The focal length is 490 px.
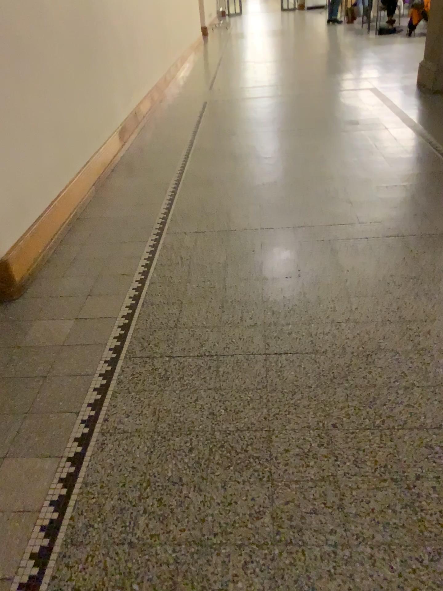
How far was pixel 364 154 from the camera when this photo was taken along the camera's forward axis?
3947mm

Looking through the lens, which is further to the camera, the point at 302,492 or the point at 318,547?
the point at 302,492

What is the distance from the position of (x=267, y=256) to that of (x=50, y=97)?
1737 millimetres

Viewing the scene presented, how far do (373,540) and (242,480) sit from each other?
40cm

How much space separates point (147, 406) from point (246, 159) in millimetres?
2789

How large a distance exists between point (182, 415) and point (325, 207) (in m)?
1.89

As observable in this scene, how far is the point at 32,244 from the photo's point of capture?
268cm

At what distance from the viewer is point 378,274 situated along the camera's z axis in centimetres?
242

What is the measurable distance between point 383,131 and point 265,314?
2989mm

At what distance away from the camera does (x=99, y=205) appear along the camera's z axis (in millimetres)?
3520

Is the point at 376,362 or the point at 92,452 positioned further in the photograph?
the point at 376,362

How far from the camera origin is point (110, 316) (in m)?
2.31

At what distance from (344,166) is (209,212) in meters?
1.23

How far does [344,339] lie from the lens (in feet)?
6.64

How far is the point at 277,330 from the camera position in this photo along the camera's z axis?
212cm

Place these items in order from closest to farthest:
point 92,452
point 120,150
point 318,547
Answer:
point 318,547
point 92,452
point 120,150

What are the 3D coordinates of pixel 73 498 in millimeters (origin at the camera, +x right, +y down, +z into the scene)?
(-450, 643, 1497)

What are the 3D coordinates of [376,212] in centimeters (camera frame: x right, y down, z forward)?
(96, -47, 302)

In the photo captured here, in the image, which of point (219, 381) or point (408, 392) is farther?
point (219, 381)

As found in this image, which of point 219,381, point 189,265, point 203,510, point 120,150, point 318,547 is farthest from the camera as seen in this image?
point 120,150

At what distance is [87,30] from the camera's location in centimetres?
392

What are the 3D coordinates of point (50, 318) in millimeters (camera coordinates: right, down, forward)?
(-812, 141, 2334)

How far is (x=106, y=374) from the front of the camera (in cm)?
197
